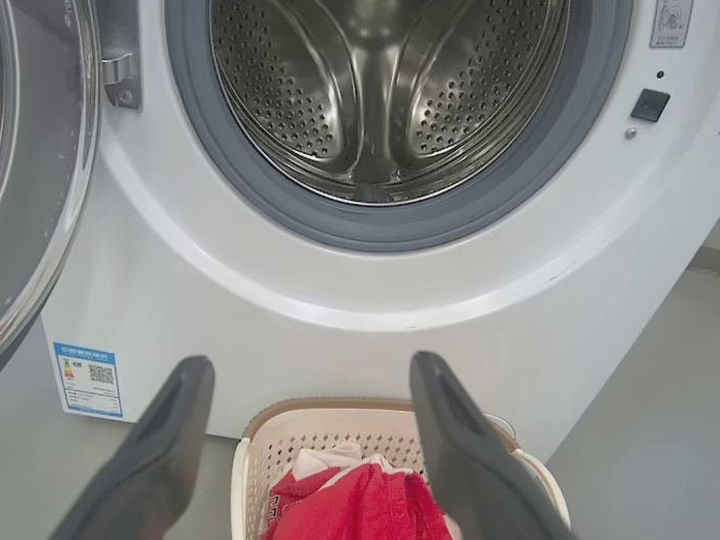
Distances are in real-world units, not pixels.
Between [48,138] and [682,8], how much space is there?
0.415 metres

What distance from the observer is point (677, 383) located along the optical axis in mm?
892

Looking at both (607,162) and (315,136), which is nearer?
(607,162)

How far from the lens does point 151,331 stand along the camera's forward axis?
47.3 cm

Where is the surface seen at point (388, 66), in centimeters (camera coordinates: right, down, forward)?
(3.4, -25.1, 63.7)

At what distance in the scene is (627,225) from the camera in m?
0.422

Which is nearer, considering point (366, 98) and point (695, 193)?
point (695, 193)

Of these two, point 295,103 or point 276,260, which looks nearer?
point 276,260

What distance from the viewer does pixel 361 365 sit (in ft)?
1.622

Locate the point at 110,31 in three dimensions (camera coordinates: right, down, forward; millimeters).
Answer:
(-175, -168, 342)

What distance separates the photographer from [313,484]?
43.8 centimetres

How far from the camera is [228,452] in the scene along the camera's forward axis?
559 millimetres

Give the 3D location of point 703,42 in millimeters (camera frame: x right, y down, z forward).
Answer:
(235, -156, 367)

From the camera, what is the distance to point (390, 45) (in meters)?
0.623

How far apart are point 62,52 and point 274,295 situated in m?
0.257

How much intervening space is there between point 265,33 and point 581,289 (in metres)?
0.467

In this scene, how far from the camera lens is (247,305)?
456mm

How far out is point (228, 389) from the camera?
0.513 m

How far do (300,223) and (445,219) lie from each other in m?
0.122

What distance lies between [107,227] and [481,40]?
461 mm

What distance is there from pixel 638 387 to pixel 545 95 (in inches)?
25.05
